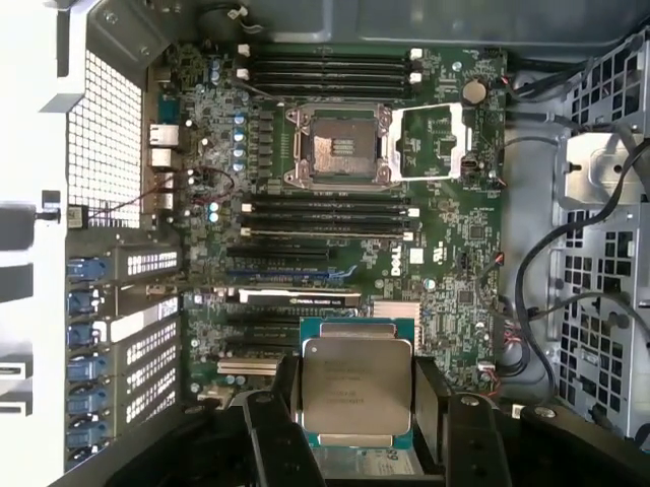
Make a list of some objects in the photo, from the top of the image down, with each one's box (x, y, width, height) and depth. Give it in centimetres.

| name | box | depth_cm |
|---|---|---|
| green motherboard | [159, 45, 347, 353] | 35.8 |
| black cable | [514, 63, 71, 34] | 36.8 |
| black cable | [506, 111, 79, 21] | 37.2 |
| metal CPU socket | [311, 118, 66, 62] | 35.6 |
| black cable | [478, 291, 172, 39] | 28.8 |
| metal CPU socket | [302, 338, 110, 98] | 15.7 |
| black cable | [496, 340, 35, 38] | 36.4 |

